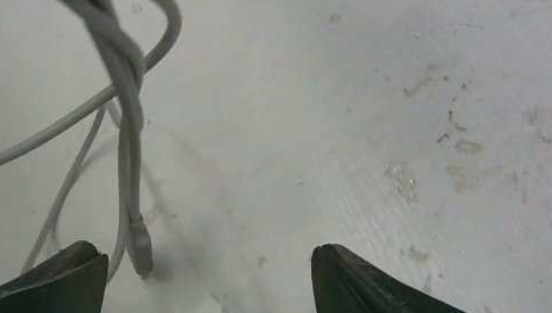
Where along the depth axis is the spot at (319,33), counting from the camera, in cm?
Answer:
Depth: 27.8 cm.
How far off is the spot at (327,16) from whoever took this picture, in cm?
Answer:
It's 28.2 cm away.
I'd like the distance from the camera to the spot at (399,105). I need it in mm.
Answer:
It's about 250 mm away.
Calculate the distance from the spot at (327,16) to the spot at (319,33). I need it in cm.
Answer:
It's about 1.1 cm.
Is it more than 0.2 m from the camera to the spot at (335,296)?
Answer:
No
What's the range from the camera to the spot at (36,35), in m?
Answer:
It's 0.322 m away.
